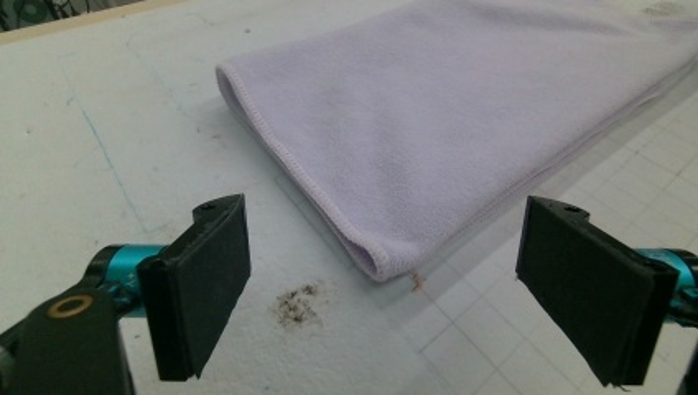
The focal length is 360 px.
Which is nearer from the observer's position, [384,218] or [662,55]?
[384,218]

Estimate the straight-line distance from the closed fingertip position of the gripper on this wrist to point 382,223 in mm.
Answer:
58

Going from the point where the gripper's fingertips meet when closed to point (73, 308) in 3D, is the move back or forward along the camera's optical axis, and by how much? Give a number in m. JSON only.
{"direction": "back", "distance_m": 0.053}

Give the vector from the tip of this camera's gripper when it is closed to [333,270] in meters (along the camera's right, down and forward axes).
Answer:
(-0.017, 0.027, 0.055)

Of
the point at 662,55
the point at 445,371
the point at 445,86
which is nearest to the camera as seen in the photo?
the point at 445,371

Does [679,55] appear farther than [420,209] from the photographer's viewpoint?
Yes

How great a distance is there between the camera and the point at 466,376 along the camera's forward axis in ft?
0.461

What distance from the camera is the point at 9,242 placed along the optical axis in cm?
17.4

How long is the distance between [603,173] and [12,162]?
0.353 meters

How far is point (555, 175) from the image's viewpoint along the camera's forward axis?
213 mm

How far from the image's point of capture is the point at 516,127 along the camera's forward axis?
0.218 meters

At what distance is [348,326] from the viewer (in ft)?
0.498

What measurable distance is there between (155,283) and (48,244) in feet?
0.515

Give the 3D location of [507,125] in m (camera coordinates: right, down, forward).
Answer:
(0.097, -0.044, 0.219)

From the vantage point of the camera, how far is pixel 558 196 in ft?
0.663

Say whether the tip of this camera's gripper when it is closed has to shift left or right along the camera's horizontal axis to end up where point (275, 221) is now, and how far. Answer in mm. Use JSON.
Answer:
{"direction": "left", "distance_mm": 48}

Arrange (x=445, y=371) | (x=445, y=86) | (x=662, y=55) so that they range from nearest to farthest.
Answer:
(x=445, y=371), (x=445, y=86), (x=662, y=55)

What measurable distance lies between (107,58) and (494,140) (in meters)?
0.300

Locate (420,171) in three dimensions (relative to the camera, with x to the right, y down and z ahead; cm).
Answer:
(3.8, -1.4, 19.0)

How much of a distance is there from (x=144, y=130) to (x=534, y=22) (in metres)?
0.322

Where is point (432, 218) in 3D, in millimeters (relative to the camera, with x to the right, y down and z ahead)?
(40, 10, 172)

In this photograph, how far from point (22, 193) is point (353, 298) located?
19.0 centimetres

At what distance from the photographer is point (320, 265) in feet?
0.558

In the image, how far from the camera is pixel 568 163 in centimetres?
22.0

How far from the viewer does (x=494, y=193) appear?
18.4cm

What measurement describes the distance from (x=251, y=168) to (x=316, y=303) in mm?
93

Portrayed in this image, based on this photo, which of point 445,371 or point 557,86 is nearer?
point 445,371
